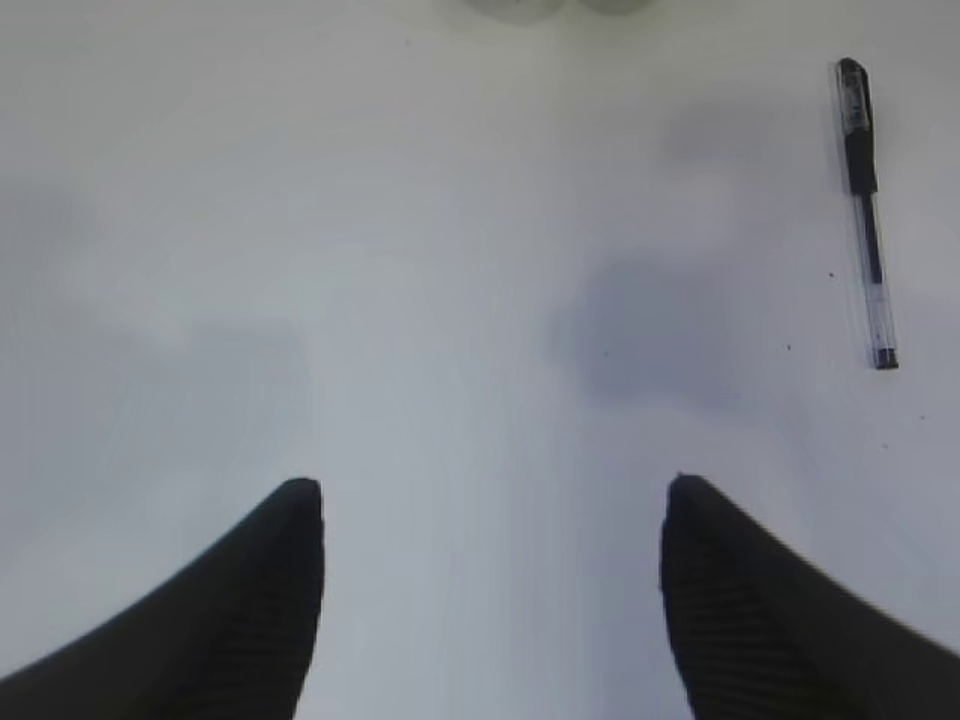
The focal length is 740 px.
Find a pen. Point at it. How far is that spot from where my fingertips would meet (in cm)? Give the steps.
Where the fingertips would meet: at (494, 529), depth ≈ 12.0 cm
Pen: at (867, 210), depth ≈ 34.9 cm
Ahead = object depth - fingertip depth = 34.9 - 12.0 = 22.9 cm
Right of the fingertips ≈ 17.9 cm
Down from the fingertips ≈ -9.0 cm
Total distance = sqrt(ahead^2 + right^2 + down^2) = sqrt(22.9^2 + 17.9^2 + (-9.0)^2) = 30.4 cm
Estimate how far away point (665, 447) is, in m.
0.327
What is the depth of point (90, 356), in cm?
33.2
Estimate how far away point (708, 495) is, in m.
0.109
